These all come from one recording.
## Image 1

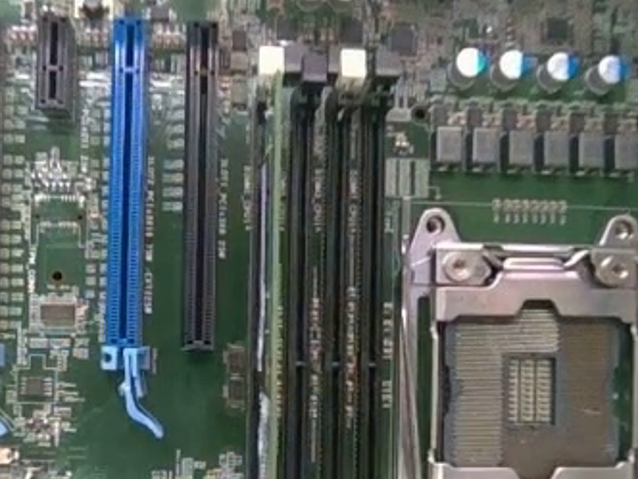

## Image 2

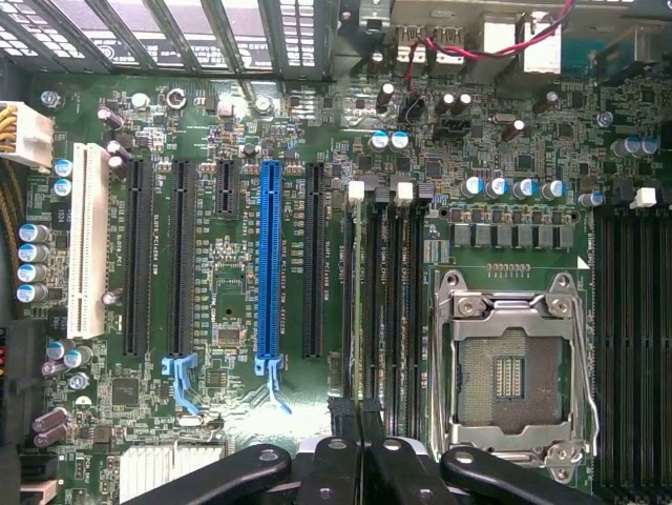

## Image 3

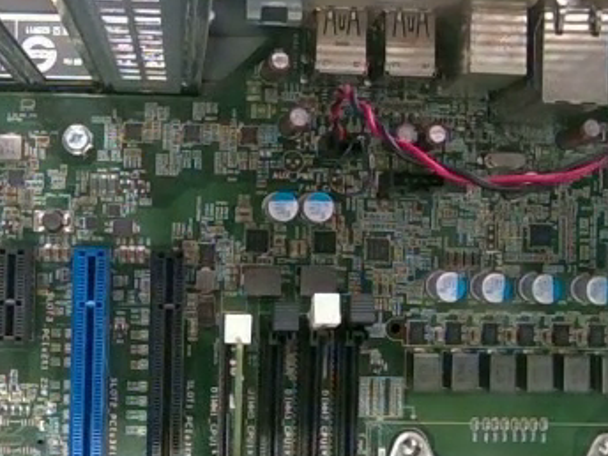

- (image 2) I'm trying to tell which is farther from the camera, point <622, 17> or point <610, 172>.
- Point <610, 172>
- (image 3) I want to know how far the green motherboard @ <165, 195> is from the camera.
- About 188 millimeters
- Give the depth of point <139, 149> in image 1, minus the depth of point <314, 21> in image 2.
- 58 millimeters
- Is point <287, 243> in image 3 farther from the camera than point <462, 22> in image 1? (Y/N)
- N
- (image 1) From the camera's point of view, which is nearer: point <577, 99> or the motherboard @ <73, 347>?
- The motherboard @ <73, 347>
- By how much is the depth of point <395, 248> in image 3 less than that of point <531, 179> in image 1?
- 32 millimeters
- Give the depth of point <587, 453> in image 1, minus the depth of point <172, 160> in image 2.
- 32 millimeters
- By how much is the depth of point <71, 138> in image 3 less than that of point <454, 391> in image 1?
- 33 millimeters
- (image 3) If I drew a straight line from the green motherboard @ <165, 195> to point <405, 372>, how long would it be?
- About 82 millimeters
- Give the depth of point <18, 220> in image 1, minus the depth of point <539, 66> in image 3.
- 31 millimeters
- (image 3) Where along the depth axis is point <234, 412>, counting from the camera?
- About 186 millimeters
